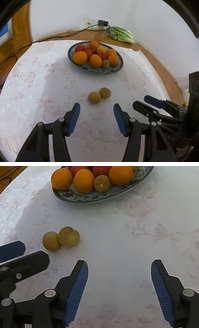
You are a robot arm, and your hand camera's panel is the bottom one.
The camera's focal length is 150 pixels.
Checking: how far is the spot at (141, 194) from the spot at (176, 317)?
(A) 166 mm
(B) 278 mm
A

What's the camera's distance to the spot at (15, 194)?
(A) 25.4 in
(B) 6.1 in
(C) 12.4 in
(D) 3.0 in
C

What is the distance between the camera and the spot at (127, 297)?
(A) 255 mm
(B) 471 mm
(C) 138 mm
C

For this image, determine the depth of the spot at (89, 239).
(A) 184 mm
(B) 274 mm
A

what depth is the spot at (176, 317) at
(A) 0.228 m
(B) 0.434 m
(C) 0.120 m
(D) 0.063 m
D

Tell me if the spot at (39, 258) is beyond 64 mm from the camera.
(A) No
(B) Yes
B

